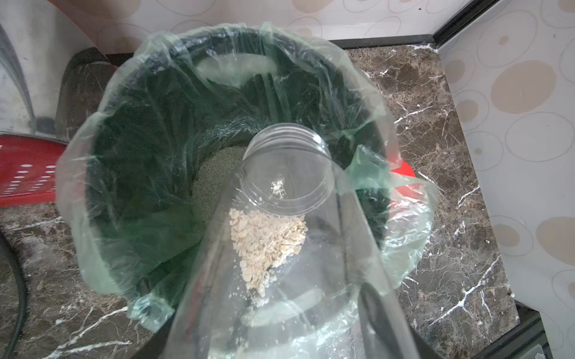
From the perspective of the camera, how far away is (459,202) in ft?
1.623

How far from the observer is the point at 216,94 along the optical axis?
0.592 ft

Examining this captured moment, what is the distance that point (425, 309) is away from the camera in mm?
434

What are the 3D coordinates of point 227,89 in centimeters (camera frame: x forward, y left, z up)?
(17.7, 5.1, 7.4)

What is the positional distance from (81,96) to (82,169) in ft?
0.601

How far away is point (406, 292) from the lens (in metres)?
0.429

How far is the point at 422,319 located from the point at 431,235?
0.551ft

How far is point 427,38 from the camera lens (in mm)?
556

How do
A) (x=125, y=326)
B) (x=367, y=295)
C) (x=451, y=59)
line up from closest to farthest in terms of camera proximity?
(x=367, y=295) < (x=125, y=326) < (x=451, y=59)

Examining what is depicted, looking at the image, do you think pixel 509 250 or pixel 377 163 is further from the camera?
pixel 509 250

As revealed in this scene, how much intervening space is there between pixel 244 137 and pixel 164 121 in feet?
0.561

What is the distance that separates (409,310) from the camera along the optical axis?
0.424 meters

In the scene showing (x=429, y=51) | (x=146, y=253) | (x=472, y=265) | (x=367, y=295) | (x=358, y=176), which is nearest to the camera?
(x=367, y=295)

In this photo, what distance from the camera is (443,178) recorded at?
49.3 cm

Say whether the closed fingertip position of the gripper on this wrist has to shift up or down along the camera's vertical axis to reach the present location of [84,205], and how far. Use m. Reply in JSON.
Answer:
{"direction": "up", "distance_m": 0.037}

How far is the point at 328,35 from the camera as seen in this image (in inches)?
18.72

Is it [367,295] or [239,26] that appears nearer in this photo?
[367,295]

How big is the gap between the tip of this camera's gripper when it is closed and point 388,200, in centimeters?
9.8

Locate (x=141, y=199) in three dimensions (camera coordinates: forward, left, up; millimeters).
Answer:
(148, 106, -14)

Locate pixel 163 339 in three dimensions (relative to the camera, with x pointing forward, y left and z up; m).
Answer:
(0.063, 0.038, -0.047)

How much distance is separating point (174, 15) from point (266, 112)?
26.4cm

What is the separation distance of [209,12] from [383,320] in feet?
1.491

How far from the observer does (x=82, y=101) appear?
222 mm

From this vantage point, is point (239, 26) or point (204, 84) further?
point (204, 84)

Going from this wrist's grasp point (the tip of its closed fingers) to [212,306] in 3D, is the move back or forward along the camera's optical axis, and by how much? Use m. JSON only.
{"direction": "back", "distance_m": 0.027}

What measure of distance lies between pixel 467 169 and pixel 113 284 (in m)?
0.696

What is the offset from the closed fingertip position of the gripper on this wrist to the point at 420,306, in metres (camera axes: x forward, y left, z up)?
(0.337, -0.291, -0.206)
